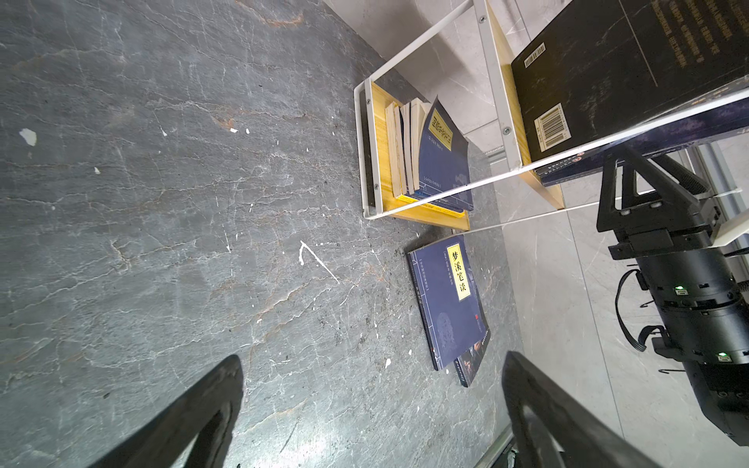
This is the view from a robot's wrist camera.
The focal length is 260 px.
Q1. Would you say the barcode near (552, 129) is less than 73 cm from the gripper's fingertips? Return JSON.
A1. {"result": true}

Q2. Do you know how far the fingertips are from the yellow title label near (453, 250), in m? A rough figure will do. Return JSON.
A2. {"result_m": 0.42}

